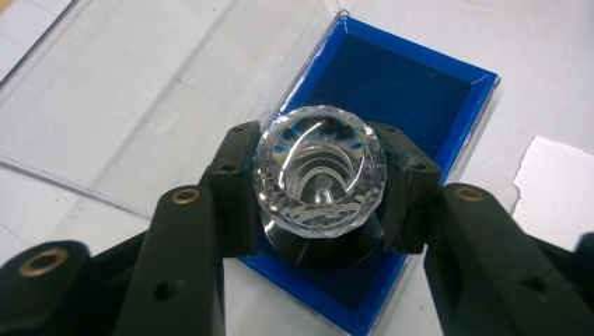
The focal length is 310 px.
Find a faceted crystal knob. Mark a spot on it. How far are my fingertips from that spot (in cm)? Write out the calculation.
Where the fingertips would meet: pixel (310, 155), depth ≈ 10.8 cm
Faceted crystal knob: pixel (318, 157), depth ≈ 9.6 cm
Forward = object depth − fingertip depth = 9.6 − 10.8 = -1.2 cm
Right of the fingertips ≈ 0.2 cm
Down from the fingertips ≈ 0.1 cm
Straight-line distance = √(forward² + right² + down²) = √((-1.2)² + 0.2² + 0.1²) = 1.2 cm
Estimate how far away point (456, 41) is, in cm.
16.5
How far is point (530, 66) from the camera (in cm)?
15.6
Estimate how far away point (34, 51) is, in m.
0.203
